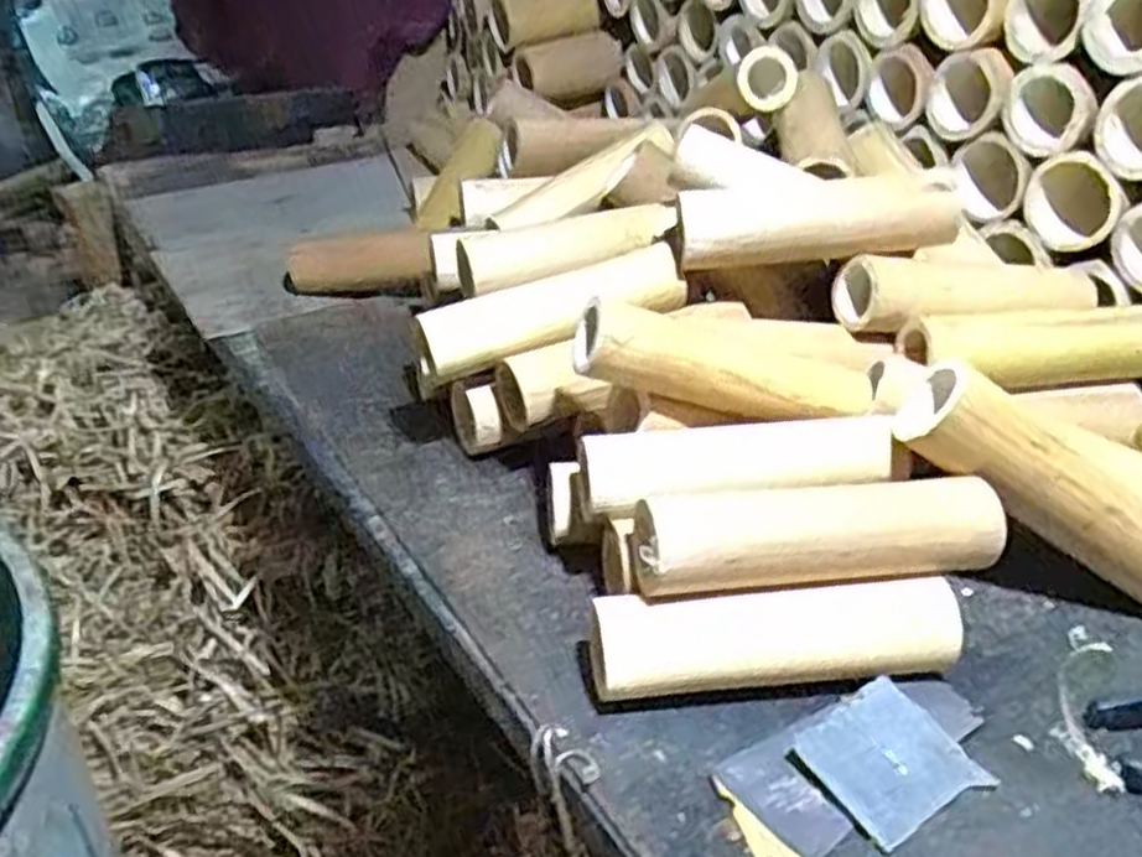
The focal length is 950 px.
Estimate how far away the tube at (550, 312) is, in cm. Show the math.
Edge pixels: (420, 352), (677, 269)
Real size ≈ 17.8 cm
Apparent size = √((677 − 420)² + (352 − 269)²) = 270 px
Distance = focal length × real size ÷ apparent size = 950 × 17.8 ÷ 270 = 62.6 cm
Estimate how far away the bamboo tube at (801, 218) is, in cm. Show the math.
Edge pixels: (674, 231), (965, 208)
Real size ≈ 19.4 cm
Apparent size = √((965 − 674)² + (231 − 208)²) = 292 px
Distance = focal length × real size ÷ apparent size = 950 × 19.4 ÷ 292 = 63.1 cm
